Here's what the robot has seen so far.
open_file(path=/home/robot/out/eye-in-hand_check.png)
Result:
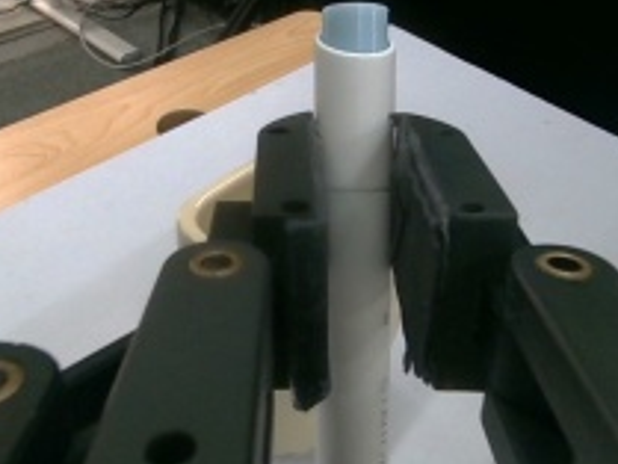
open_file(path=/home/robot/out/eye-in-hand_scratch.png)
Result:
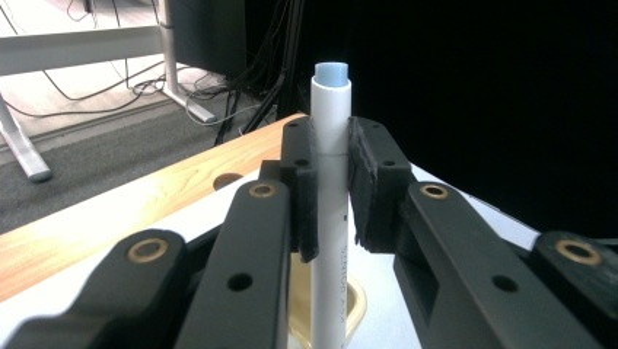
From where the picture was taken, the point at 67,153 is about 1305 mm away.
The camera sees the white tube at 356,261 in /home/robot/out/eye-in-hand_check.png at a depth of 111 mm.
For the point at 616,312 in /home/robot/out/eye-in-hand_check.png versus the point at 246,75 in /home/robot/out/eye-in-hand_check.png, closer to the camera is the point at 616,312 in /home/robot/out/eye-in-hand_check.png.
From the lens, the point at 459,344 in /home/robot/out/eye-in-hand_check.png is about 90 mm away.
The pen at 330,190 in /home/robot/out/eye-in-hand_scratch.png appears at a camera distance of 113 mm.
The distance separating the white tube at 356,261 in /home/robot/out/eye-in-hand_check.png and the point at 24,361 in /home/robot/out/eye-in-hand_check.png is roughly 59 mm.
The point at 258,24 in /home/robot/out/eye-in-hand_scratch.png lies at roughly 1644 mm from the camera.
